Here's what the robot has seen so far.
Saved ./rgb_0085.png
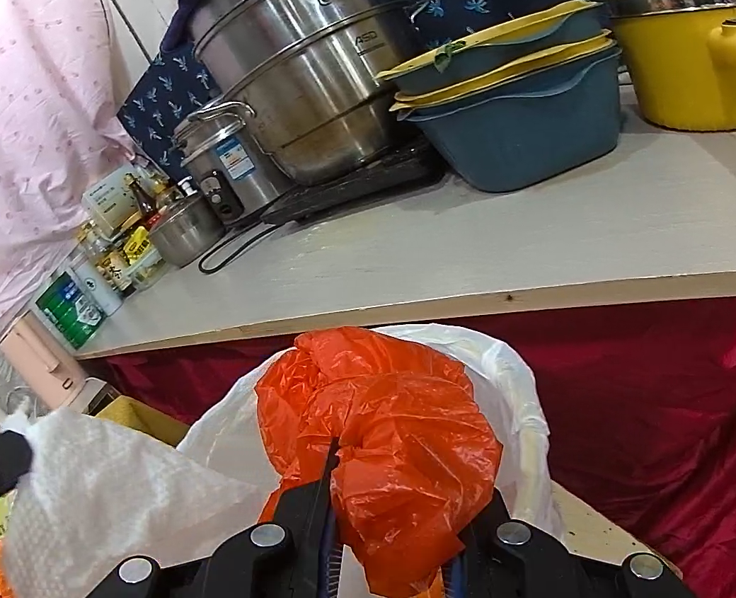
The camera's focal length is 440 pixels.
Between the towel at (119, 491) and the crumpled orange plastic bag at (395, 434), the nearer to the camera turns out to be the crumpled orange plastic bag.
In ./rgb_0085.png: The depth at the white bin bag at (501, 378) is 8.5 in.
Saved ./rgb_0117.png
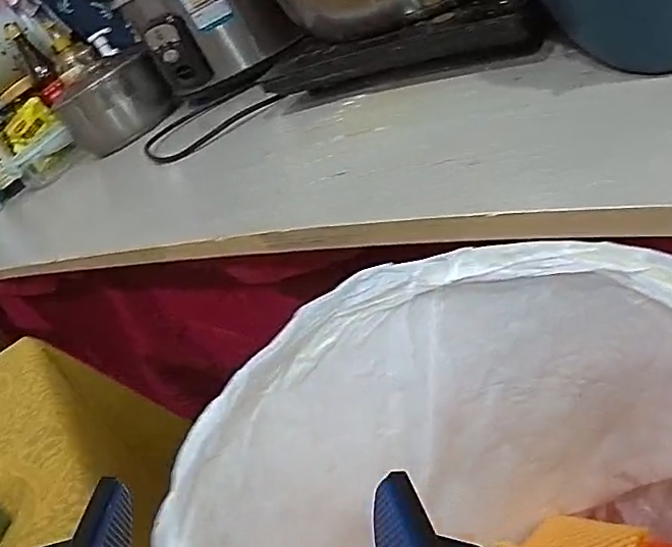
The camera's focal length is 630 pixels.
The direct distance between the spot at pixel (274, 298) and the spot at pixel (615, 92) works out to 15.5 in.
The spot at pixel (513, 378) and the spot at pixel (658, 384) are 3.4 in apart.
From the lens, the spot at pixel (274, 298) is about 25.2 in away.
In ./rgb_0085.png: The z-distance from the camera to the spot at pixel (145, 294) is 37.3 in.
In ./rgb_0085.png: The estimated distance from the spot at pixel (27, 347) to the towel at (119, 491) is 37.8 in.
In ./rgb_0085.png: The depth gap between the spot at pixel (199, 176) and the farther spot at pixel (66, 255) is 11.7 in.
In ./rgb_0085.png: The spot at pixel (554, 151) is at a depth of 13.4 in.
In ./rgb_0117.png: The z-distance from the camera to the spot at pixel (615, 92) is 14.6 in.
